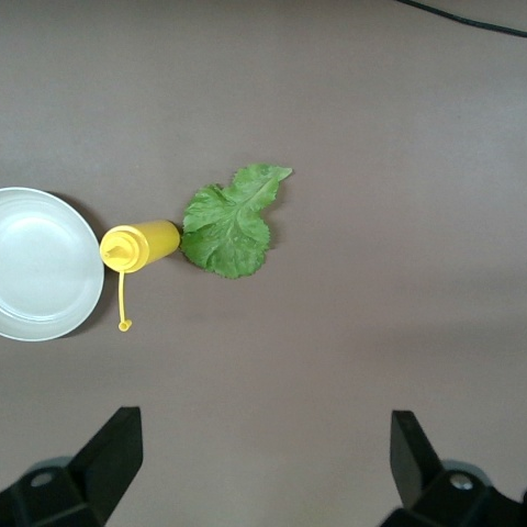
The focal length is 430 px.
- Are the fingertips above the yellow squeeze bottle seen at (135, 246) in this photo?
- no
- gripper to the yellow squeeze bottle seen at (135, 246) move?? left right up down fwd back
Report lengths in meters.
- left: 0.144 m; up: 0.049 m; forward: 0.254 m
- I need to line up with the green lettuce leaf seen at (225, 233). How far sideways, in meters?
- left: 0.077 m
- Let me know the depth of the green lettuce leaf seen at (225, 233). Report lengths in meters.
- around 0.539 m
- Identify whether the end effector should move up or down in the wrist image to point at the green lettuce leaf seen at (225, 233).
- up
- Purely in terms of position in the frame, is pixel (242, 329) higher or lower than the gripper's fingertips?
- higher
